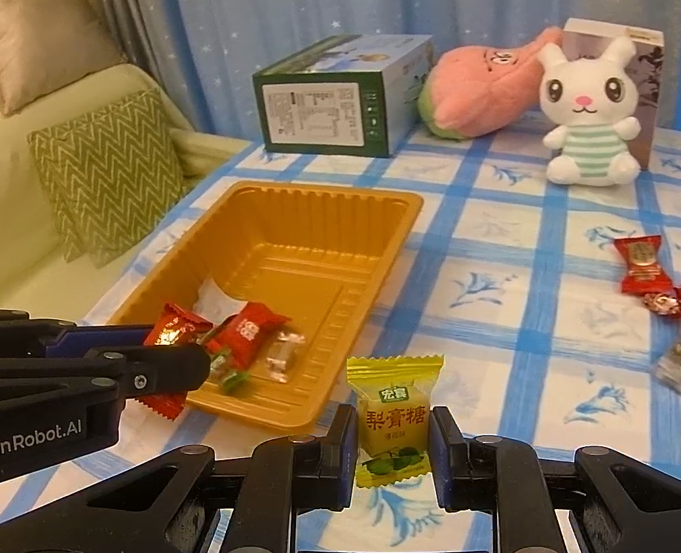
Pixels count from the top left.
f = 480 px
distance camera the spot at (x=149, y=222)
In centimeters, please. Round it. Use a full sentence. The camera sees the spot at (x=149, y=222) at a depth of 130 centimetres.
what depth is the spot at (x=556, y=254) at
In centimeters, please. Round it. Use a full sentence. In camera coordinates, the spot at (x=556, y=254) has a depth of 46 centimetres.
How far is the spot at (x=41, y=66) from where the picture was taken (centimeters)? Round it. Tell me briefly. The depth at the spot at (x=41, y=66) is 115 centimetres.
In this picture, how far from the camera is the spot at (x=658, y=249) (centimeters)? Round it. Use a full sentence. The camera sees the spot at (x=658, y=249) at a depth of 40 centimetres.
Which object lies further away from the lens, the spot at (x=545, y=230) or the spot at (x=419, y=328)? Use a full sentence. Between the spot at (x=419, y=328) and the spot at (x=545, y=230), the one that lies farther from the camera is the spot at (x=545, y=230).
Is the spot at (x=313, y=413) in excess of 10 centimetres from the lens? yes
need distance the spot at (x=658, y=249) to the spot at (x=545, y=230)
In centimeters, please. Round it. Use a full sentence. The distance from the spot at (x=658, y=249) to the spot at (x=545, y=230) is 13 centimetres.
